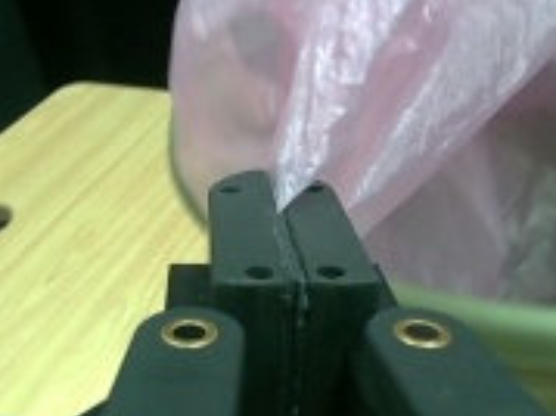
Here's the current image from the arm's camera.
(1) Tell me the distance from the viewpoint to the spot at (60,370). Round it.
Solution: 0.39 m.
(2) Distance, the spot at (231,293) to the spot at (159,271)? Round it.
Solution: 0.39 m.
(3) 0.87 m — is the spot at (79,402) closer than that to the camera? Return a boolean.
Solution: True
(4) In this image, which is closer: the spot at (60,293) or the spot at (231,293)?
Solution: The spot at (231,293).
(5) is the spot at (159,271) further away than 0.3 m from cam
Return a boolean.
Solution: True
